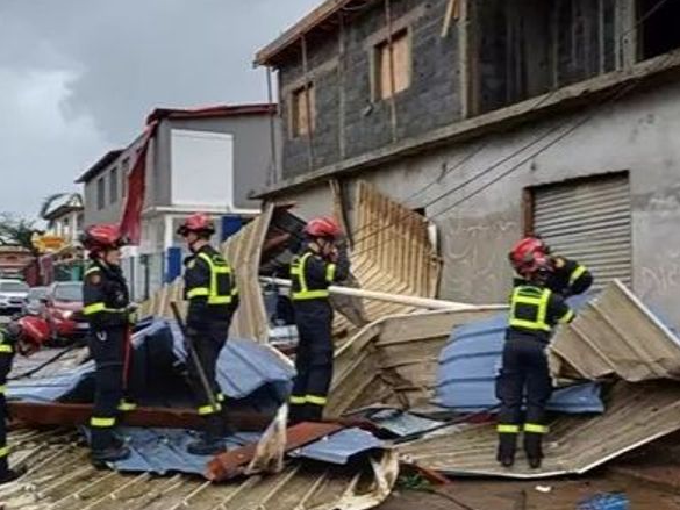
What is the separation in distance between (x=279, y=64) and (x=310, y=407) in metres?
13.3

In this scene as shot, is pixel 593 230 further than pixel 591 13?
No

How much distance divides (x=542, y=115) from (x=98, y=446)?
22.8 feet

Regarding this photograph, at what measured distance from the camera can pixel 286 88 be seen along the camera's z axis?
63.8 ft

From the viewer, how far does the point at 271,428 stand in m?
5.69

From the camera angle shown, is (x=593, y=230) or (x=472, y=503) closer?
(x=472, y=503)

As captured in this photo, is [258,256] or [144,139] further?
[144,139]

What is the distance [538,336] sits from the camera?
6602mm

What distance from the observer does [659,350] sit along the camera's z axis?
635cm

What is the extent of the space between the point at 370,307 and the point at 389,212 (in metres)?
3.12

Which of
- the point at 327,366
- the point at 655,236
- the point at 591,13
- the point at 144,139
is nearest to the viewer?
the point at 327,366

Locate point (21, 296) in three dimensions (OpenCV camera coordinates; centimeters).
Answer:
(-1195, 157, 3504)

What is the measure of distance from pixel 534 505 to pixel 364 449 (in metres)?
1.24

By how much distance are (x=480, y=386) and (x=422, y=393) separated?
110cm

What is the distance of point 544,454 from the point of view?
6899 millimetres

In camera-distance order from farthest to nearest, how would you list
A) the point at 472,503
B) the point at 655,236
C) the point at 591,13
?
the point at 591,13
the point at 655,236
the point at 472,503

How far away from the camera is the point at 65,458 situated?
654cm

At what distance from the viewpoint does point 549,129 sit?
437 inches

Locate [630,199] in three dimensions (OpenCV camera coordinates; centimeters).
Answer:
(306, -59, 987)

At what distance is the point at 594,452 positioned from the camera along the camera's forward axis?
6729 mm

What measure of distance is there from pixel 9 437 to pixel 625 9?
911 centimetres

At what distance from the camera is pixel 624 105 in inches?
390

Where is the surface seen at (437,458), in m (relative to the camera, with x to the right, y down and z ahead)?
(0.73, 1.52, 7.02)
